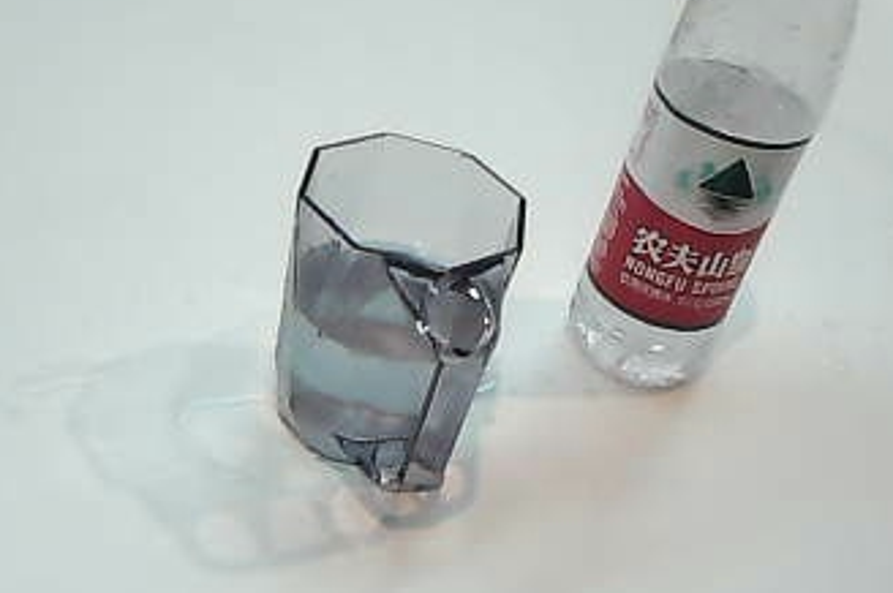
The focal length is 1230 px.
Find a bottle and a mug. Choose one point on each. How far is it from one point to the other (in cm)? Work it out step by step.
Bottle: pixel (714, 167), depth ≈ 46.3 cm
Mug: pixel (387, 316), depth ≈ 40.4 cm
Offset across the image ≈ 13.2 cm
Depth offset = 46.3 − 40.4 = 5.9 cm
Total distance = √(offset across the image² + depth offset²) = √(13.2² + 5.9²) = 14.5 cm
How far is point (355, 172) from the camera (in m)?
0.443
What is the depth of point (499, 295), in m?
0.413
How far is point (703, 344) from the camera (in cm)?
53.1
